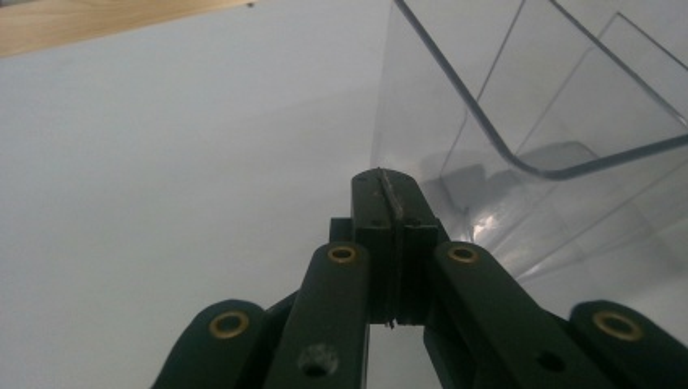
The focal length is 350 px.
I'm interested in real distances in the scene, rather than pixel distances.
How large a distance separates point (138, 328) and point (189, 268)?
0.029 m

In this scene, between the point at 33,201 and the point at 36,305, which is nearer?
the point at 36,305

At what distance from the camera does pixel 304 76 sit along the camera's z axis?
0.214 metres

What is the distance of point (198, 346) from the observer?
5.4 cm

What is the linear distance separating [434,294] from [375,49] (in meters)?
0.192

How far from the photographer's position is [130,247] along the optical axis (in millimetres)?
156

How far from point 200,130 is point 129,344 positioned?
0.356 ft

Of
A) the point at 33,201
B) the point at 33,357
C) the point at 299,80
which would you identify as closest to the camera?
the point at 33,357

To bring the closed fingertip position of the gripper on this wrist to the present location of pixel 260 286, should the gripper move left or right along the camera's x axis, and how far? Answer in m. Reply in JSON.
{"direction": "left", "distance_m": 0.045}

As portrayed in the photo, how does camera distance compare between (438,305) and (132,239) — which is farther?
(132,239)

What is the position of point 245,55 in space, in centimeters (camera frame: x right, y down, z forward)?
(-6.2, -8.8, 22.3)

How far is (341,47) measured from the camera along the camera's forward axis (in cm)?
22.9

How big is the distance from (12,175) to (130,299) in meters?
0.098

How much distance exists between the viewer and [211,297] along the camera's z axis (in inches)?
5.70

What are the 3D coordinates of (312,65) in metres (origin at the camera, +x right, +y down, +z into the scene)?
(-0.020, -0.081, 0.220)

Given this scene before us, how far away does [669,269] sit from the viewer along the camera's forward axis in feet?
0.508

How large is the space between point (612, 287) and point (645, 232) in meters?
0.035

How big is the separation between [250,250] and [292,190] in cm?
3.5

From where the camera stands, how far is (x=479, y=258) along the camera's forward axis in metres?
0.073

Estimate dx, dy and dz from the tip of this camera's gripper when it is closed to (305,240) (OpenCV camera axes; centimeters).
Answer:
(-2.7, 1.8, 4.5)

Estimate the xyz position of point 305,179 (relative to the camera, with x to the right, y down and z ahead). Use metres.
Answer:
(-0.019, -0.008, 0.176)

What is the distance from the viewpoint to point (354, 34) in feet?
0.778

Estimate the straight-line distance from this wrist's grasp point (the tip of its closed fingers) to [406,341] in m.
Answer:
0.060

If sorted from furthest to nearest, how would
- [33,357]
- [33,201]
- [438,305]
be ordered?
[33,201]
[33,357]
[438,305]

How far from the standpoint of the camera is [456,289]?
64 mm

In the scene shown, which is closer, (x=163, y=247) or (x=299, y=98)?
(x=163, y=247)

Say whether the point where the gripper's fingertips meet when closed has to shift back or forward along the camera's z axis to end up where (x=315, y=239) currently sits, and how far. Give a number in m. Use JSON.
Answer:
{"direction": "forward", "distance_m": 0.045}
